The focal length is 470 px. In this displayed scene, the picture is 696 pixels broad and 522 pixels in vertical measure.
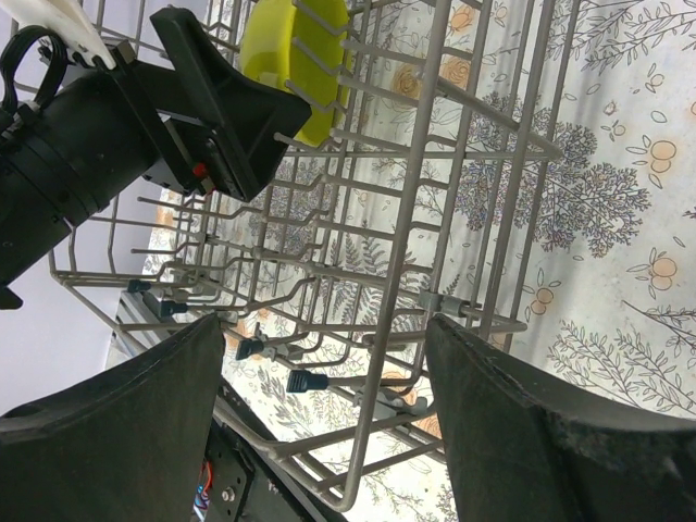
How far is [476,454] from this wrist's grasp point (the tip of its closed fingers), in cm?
6.4

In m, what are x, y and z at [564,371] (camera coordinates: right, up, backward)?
(0.123, -0.063, -0.272)

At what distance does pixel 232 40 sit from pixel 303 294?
30.0 centimetres

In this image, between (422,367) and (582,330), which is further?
(422,367)

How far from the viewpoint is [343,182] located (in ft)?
1.269

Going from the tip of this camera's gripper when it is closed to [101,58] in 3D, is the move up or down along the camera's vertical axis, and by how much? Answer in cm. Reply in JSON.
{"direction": "up", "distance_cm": 11.2}

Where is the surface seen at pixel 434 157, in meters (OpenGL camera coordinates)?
(0.061, 0.073, -0.337)

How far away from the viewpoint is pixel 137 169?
24.4 cm

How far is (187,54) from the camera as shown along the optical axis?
0.680ft

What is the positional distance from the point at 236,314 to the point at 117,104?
30.1 cm

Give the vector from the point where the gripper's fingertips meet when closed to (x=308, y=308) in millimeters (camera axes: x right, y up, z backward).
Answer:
(-28, -23, -274)

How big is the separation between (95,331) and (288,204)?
0.475m

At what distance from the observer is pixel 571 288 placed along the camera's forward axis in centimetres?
27.2

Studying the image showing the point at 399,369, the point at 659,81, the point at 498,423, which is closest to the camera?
the point at 498,423

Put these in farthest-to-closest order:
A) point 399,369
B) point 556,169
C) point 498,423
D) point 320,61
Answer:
point 399,369 > point 320,61 > point 556,169 > point 498,423

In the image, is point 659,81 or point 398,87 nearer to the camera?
point 659,81

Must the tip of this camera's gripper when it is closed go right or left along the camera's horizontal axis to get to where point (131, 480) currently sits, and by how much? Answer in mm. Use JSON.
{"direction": "left", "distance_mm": 29}

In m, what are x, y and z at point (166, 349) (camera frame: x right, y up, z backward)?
(-0.043, -0.021, -0.108)

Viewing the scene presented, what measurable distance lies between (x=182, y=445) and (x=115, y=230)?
2.133ft

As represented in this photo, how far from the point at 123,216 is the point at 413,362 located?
51.9 cm

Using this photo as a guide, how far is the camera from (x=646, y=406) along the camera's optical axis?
0.243 meters

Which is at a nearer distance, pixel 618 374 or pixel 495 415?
pixel 495 415

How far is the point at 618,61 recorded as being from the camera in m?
0.264

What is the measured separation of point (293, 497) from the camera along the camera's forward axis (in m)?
0.420

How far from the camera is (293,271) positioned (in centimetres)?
44.1

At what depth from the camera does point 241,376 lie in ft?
1.594

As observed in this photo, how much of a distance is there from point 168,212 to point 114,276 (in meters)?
0.186
